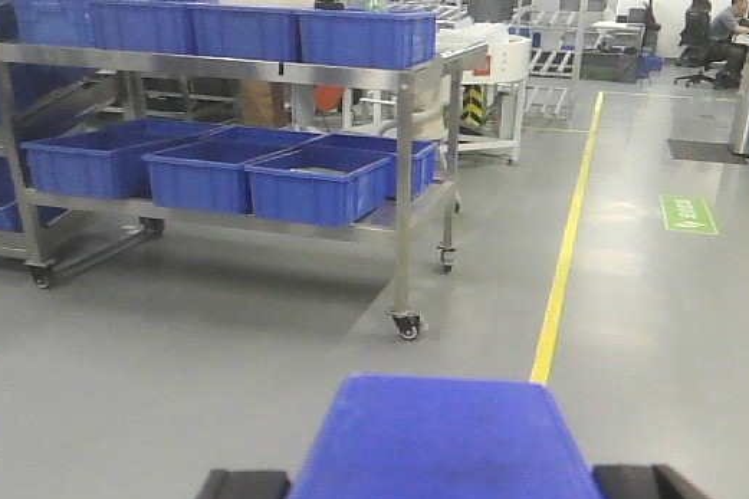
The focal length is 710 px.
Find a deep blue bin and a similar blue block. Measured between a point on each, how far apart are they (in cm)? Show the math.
Deep blue bin: pixel (99, 164), depth ≈ 231.0 cm
Similar blue block: pixel (316, 186), depth ≈ 218.4 cm
Gap in the image plane ≈ 72.2 cm
Depth gap = 231.0 - 218.4 = 12.6 cm
Distance = √(gap in the image plane² + depth gap²) = √(72.2² + 12.6²) = 73.3 cm
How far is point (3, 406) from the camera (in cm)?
192.6
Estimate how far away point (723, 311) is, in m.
2.719
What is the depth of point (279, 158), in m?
2.424
